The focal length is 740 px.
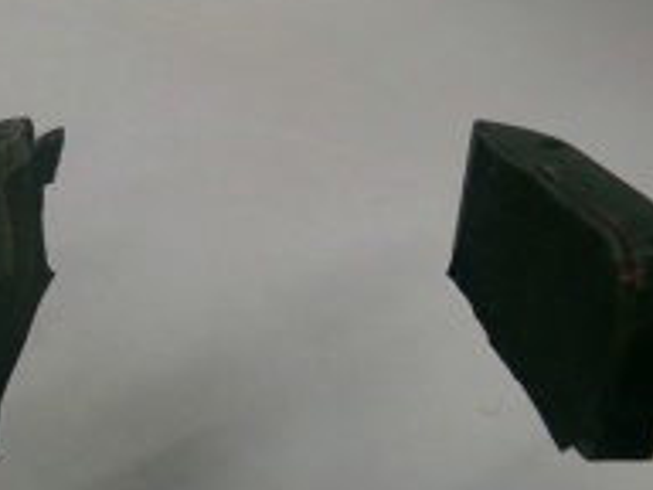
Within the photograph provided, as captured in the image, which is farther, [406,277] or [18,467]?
[406,277]

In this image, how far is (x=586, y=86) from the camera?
8.88 inches

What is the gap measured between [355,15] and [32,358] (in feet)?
0.466

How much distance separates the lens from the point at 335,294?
0.526 ft

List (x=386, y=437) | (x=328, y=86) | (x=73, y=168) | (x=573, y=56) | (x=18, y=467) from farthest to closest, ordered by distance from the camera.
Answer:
(x=573, y=56) → (x=328, y=86) → (x=73, y=168) → (x=386, y=437) → (x=18, y=467)

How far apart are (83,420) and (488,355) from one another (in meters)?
0.083

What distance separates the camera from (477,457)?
14.5cm

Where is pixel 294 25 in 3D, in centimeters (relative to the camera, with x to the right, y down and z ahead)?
(-1.0, -6.4, 21.4)

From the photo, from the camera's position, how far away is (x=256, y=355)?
147 mm

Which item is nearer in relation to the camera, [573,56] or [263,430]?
[263,430]

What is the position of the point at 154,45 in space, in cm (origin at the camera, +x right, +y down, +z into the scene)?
(-4.7, -5.4, 19.6)

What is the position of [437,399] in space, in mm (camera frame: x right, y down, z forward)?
(21, 30, 151)

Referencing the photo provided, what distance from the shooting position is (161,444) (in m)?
0.131

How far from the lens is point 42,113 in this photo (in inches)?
6.77

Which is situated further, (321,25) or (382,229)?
(321,25)

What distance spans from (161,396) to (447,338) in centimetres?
6.1

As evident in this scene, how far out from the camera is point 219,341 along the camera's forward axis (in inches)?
5.77

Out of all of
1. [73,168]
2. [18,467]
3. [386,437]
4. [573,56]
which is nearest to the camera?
[18,467]

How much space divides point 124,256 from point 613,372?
0.101 meters

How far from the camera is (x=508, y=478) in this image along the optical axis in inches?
5.68

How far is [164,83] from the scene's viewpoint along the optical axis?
18.8 cm

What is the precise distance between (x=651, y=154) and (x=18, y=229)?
0.577ft
